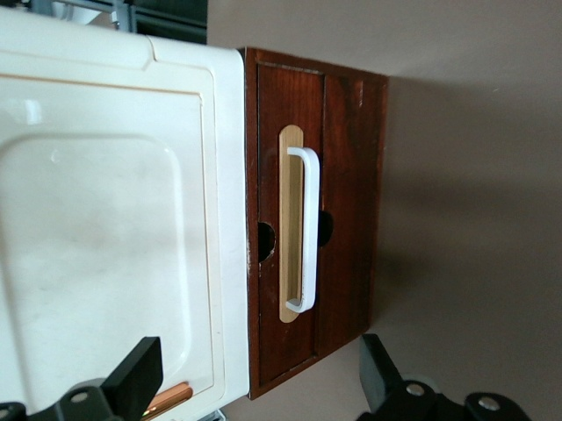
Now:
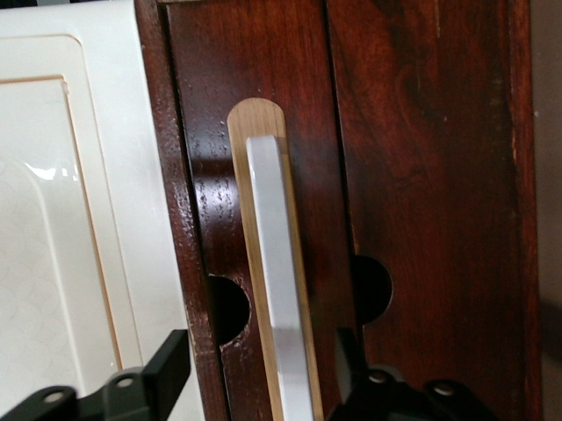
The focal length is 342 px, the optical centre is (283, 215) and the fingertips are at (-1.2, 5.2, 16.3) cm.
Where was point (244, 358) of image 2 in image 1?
[270, 269]
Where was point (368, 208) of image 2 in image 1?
[329, 187]
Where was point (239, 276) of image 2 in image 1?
[272, 223]
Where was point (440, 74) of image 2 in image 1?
[359, 125]
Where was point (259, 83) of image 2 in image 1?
[293, 117]
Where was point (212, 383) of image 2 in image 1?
[254, 285]
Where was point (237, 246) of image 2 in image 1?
[274, 205]
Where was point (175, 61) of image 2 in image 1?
[259, 98]
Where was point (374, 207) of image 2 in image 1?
[331, 186]
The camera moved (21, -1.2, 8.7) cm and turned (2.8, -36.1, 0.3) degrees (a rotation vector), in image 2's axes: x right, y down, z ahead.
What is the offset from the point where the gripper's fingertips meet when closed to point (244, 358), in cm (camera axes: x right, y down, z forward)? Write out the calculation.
Match in image 1: (270, 269)
Lens distortion: small
With the camera's turn undone = (270, 269) rotated by (-2.8, 36.1, -0.3) degrees = (515, 299)
Parallax in x = 515 - 244 = 271 px
Pixels from centre = 515 - 283 = 232 px
Depth = (focal length · move right - pixels from centre · move ahead) / parallax = (342 · 21 - 232 · 8.7) / 271 = (7182 - 2018.4) / 271 = 5163.6 / 271 = 19.1 cm
Right of the camera = (x - centre x) · depth / focal length = (244 - 283) · 19.1 / 342 = -2.2 cm
Down from the camera = (y - centre y) · depth / focal length = (358 - 215) · 19.1 / 342 = 8.0 cm
From the fingertips = (right, down, depth) - fingertips = (-2.2, 8.0, 19.1) - (-1.2, 5.2, 16.3) = (-1.0, 2.8, 2.8) cm
Between the fingers? no
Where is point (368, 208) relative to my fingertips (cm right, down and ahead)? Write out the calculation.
Match in image 1: (329, 187)
Lens distortion: small
With the camera's turn undone = (329, 187) rotated by (-2.8, 36.1, -0.3) degrees = (610, 196)
Parallax in x = 610 - 368 = 242 px
Pixels from centre = 610 - 283 = 327 px
Depth = (focal length · move right - pixels from centre · move ahead) / parallax = (342 · 21 - 327 · 8.7) / 242 = (7182 - 2844.9) / 242 = 4337.1 / 242 = 17.9 cm
Right of the camera = (x - centre x) · depth / focal length = (368 - 283) · 17.9 / 342 = 4.4 cm
Down from the camera = (y - centre y) · depth / focal length = (208 - 215) · 17.9 / 342 = -0.4 cm
From the fingertips = (right, down, depth) - fingertips = (4.4, -0.4, 17.9) - (-1.2, 5.2, 16.3) = (5.6, -5.6, 1.6) cm
Between the fingers? no
